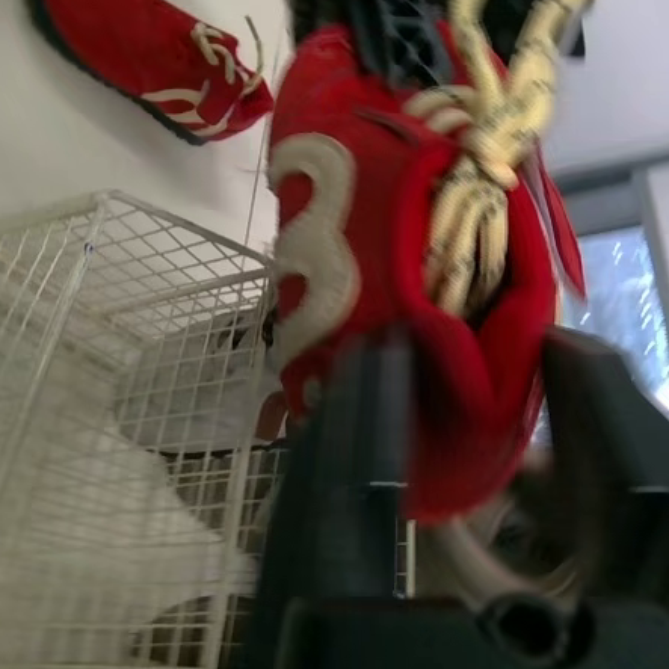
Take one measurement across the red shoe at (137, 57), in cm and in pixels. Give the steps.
Actual size ≈ 6.2 cm
Edges: (115, 89), (173, 6)
Size in pixels = √((173 - 115)² + (89 - 6)²) = 101 px
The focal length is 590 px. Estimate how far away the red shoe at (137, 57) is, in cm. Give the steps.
Depth = focal length · actual size / size in pixels = 590 · 6.2 / 101 = 36.2 cm
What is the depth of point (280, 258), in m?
0.13
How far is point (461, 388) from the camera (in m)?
0.10
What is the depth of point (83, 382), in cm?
29.1
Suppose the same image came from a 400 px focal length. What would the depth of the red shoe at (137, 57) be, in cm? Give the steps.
Depth = focal length · actual size / size in pixels = 400 · 6.2 / 101 = 24.6 cm
